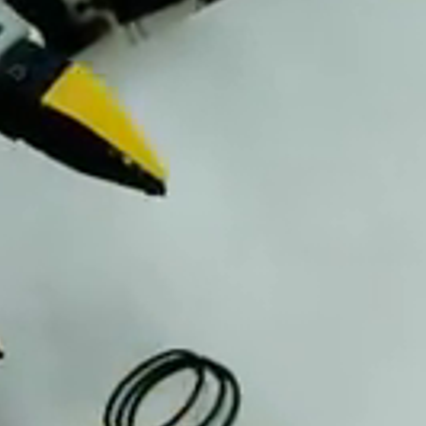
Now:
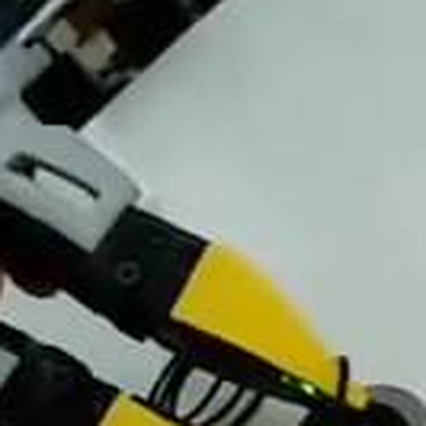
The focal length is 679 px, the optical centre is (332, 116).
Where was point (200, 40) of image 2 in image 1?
[203, 25]
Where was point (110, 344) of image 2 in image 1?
[65, 322]
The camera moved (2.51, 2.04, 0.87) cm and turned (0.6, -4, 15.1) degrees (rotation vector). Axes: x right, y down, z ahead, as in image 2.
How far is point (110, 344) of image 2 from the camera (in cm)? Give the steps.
Match in image 1: (65, 322)
Lens distortion: too large to triangulate
Depth by eye: about 26.9 cm
